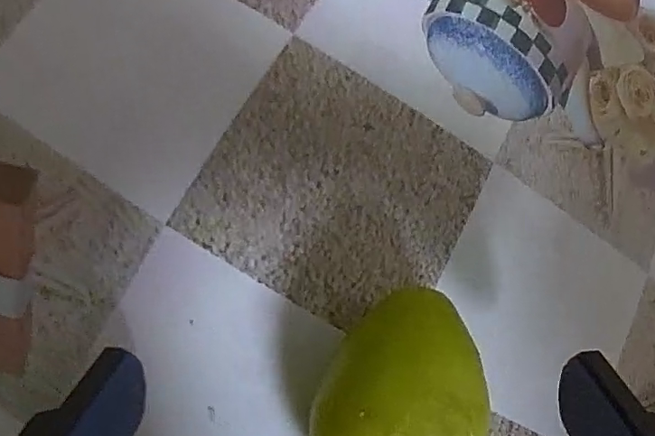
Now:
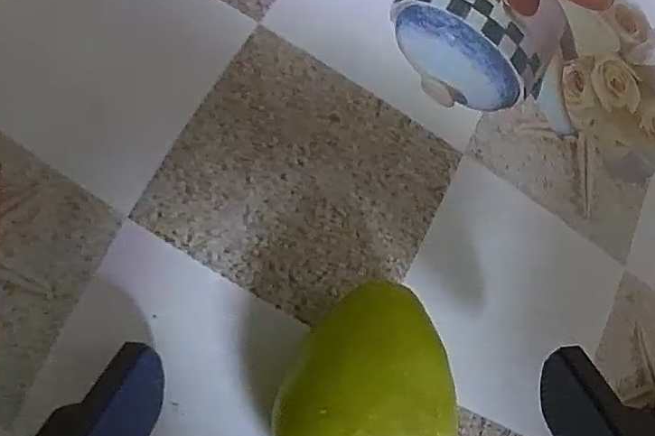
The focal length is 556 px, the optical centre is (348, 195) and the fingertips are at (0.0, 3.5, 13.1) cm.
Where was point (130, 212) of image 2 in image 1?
[168, 219]
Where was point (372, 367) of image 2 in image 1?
[407, 371]
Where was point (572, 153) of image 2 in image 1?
[598, 162]
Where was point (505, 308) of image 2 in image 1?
[534, 314]
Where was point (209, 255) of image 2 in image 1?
[246, 262]
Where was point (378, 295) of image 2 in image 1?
[412, 301]
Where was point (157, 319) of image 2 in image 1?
[194, 324]
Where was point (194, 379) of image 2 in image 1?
[229, 384]
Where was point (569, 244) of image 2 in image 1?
[594, 251]
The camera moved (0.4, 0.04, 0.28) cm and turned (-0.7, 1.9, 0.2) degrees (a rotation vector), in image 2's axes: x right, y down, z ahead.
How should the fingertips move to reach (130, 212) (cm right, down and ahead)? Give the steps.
In image 1: (168, 219)
Lens distortion: too large to triangulate
Depth by eye ≈ 12.3 cm
Right of the camera ≈ -5.1 cm
Down from the camera ≈ 0.4 cm
From the fingertips = (right, down, depth) - fingertips = (-5.1, 0.4, 12.3) - (0.0, 3.5, 13.1) = (-5.1, -3.1, -0.8) cm
Between the fingers? no
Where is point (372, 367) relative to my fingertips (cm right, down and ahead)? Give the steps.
In image 1: (407, 371)
Lens distortion: too large to triangulate
Depth by eye ≈ 10.0 cm
Right of the camera = (x - centre x) · depth / focal length = (372 - 348) · 10.0 / 556 = 0.4 cm
Down from the camera = (y - centre y) · depth / focal length = (367 - 195) · 10.0 / 556 = 3.1 cm
From the fingertips = (right, down, depth) - fingertips = (0.4, 3.1, 10.0) - (0.0, 3.5, 13.1) = (0.4, -0.4, -3.1) cm
Between the fingers? maybe
